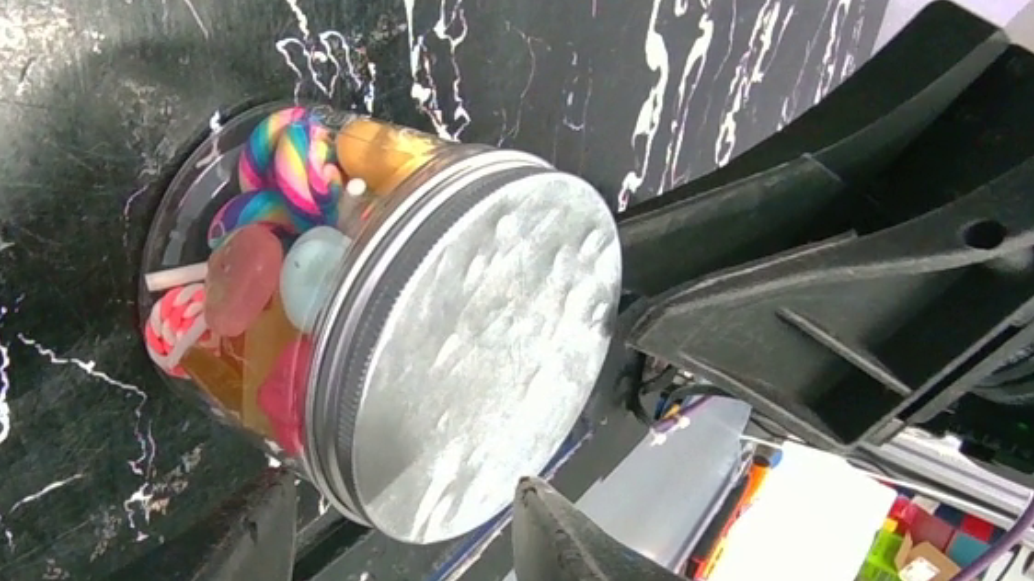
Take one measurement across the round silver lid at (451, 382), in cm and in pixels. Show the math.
Actual size ~ 7.5 cm
Opposite edges: (385, 531), (547, 167)
Apparent size = sqrt((547 - 385)**2 + (531 - 167)**2) = 398 px
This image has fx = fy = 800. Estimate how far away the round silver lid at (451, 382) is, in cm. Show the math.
Distance from the camera = focal length * actual size / apparent size = 800 * 7.5 / 398 = 15.1 cm
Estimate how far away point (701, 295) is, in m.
0.180
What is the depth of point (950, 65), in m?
0.201
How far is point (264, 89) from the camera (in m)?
0.176
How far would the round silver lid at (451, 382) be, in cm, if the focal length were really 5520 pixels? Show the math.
Distance from the camera = focal length * actual size / apparent size = 5520 * 7.5 / 398 = 104.0 cm
